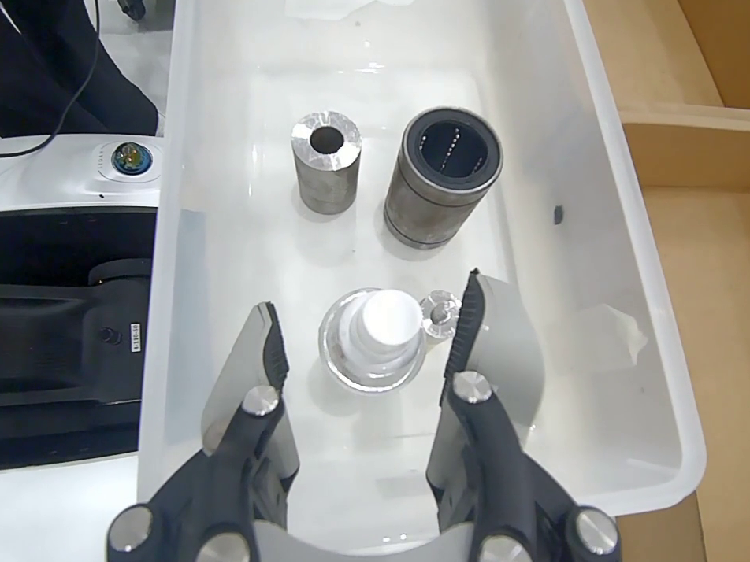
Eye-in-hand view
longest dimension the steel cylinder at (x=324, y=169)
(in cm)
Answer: 6.0
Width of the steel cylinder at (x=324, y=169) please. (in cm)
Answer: 3.5
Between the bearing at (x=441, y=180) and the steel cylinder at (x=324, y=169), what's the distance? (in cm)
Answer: 6.4
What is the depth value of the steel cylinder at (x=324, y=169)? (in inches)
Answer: 7.9
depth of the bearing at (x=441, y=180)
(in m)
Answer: 0.179
